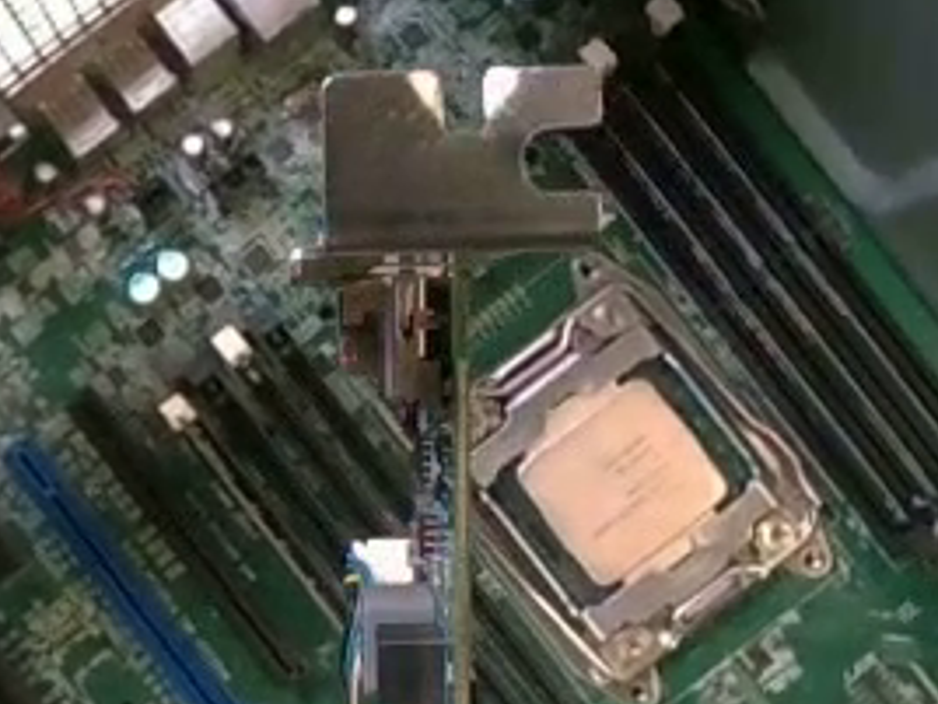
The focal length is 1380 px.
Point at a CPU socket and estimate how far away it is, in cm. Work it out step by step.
Location: (649, 499)
Endpoints: (523, 352), (730, 604)
Span in pixels = sqrt((730 - 523)**2 + (604 - 352)**2) = 326 px
Actual span ~ 8.1 cm
Depth = focal length * actual span / span in pixels = 1380 * 8.1 / 326 = 34.3 cm
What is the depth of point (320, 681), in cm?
34.9
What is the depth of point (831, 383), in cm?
34.5
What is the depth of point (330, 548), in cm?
34.6
